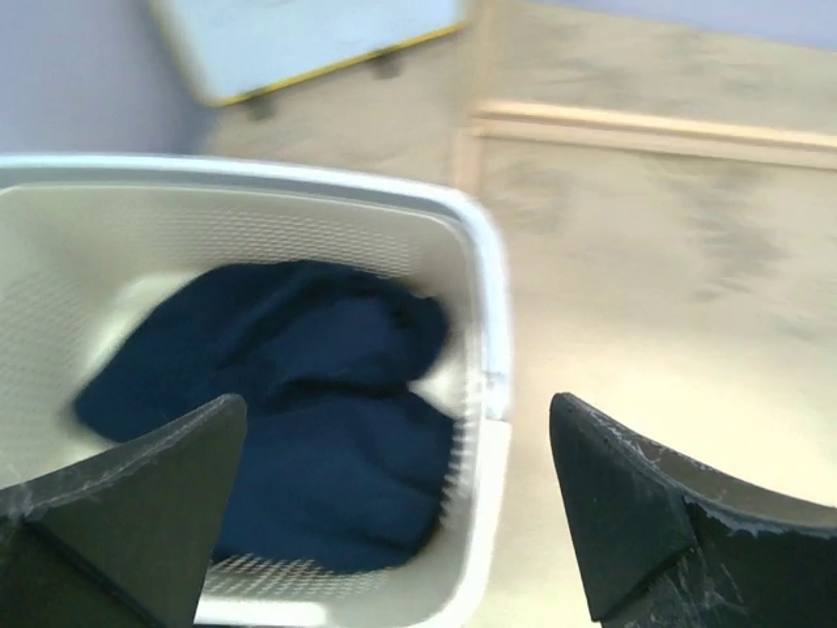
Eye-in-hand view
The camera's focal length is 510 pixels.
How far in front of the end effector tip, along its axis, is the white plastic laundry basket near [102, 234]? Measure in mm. Approximately 232 millimeters
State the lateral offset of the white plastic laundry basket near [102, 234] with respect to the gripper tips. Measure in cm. Left 24.1 centimeters
